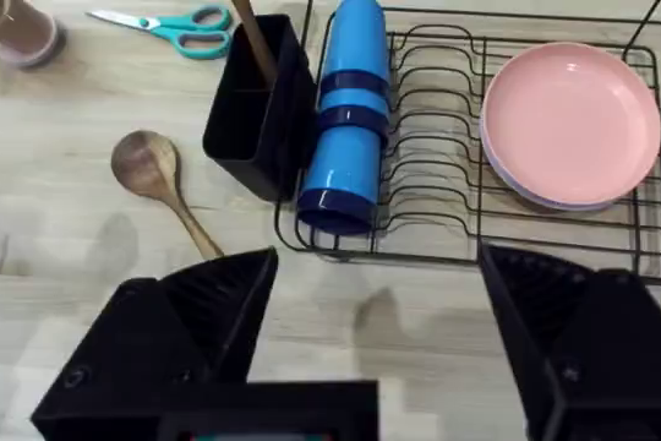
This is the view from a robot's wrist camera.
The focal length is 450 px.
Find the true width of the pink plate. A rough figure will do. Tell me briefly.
18 cm wide.
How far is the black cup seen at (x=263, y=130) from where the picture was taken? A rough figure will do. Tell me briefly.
37 cm, roughly.
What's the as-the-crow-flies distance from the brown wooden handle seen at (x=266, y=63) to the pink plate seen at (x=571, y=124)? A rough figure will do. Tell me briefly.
approx 32 cm
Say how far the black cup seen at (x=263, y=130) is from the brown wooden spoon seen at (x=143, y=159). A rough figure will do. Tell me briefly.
Close to 22 cm.
